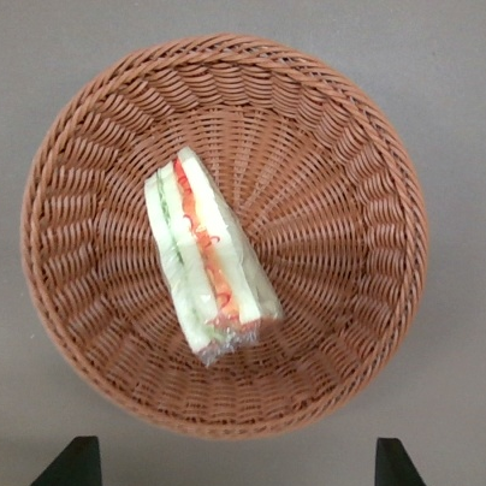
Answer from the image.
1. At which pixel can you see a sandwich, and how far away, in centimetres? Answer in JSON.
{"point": [206, 268], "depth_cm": 28.3}
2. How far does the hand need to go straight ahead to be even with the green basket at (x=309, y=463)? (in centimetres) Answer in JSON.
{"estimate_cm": null}
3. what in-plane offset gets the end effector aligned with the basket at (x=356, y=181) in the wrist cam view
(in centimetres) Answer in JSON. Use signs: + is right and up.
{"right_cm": 7.5, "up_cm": 10.6}
